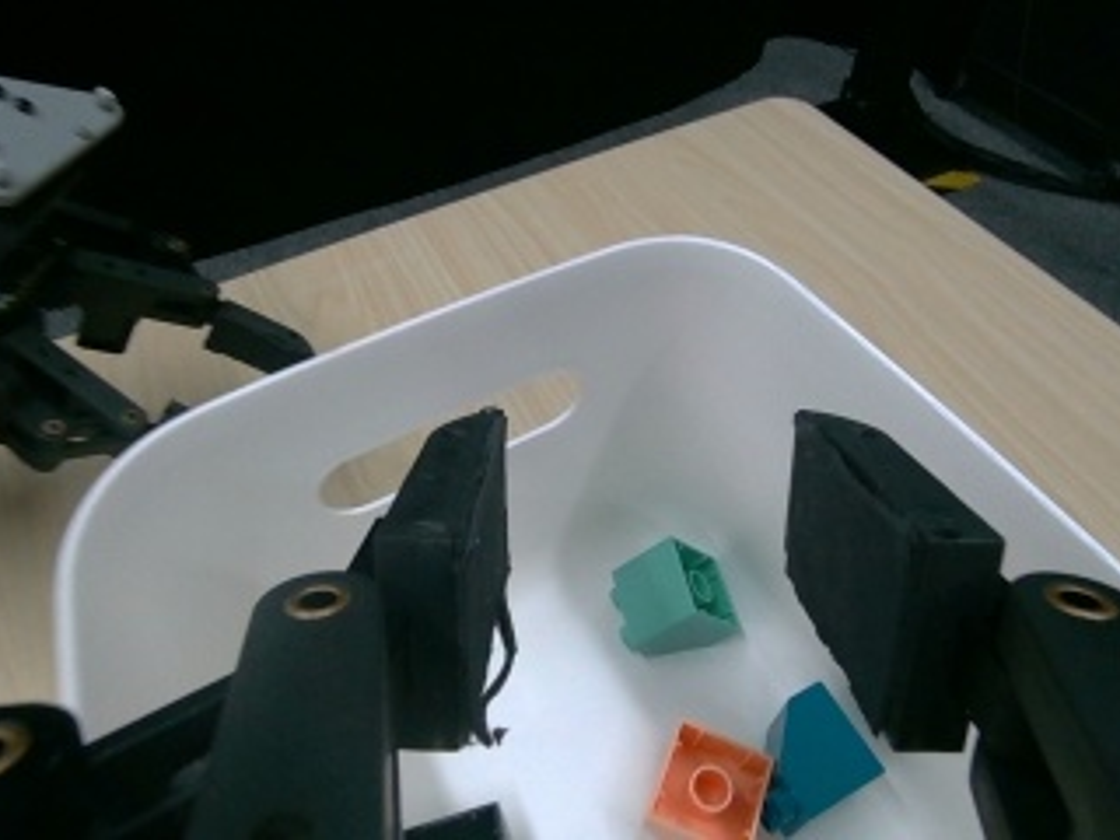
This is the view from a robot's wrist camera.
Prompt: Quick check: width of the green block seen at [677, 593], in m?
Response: Around 0.040 m across.

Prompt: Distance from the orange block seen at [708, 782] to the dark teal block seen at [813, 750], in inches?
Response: ~1.3 in

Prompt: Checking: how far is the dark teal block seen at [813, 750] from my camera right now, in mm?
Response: 231 mm or so.

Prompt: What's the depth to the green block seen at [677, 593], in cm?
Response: Roughly 26.5 cm.

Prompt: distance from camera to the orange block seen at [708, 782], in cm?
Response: Depth: 23.6 cm.

